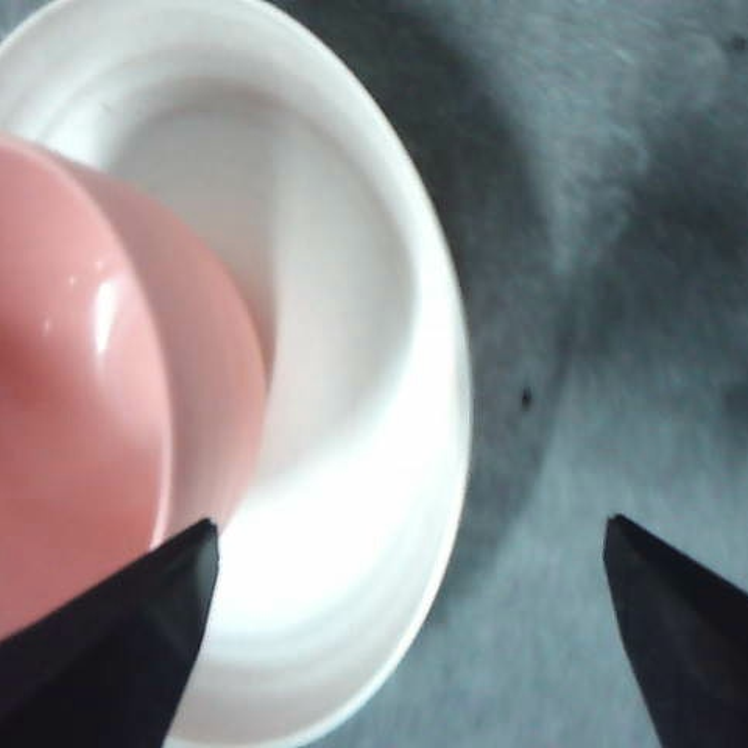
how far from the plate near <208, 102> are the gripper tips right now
136 millimeters

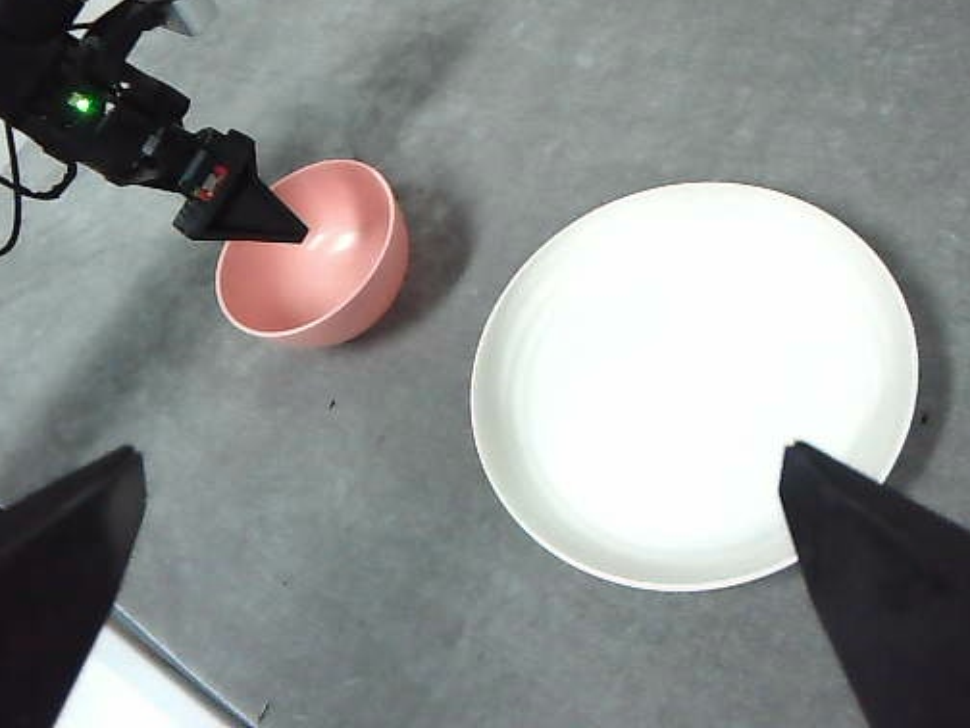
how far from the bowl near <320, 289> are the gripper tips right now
422 millimeters

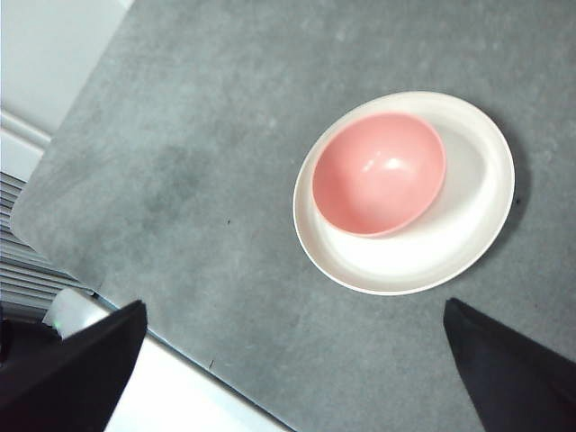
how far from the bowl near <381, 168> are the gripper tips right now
306 millimeters

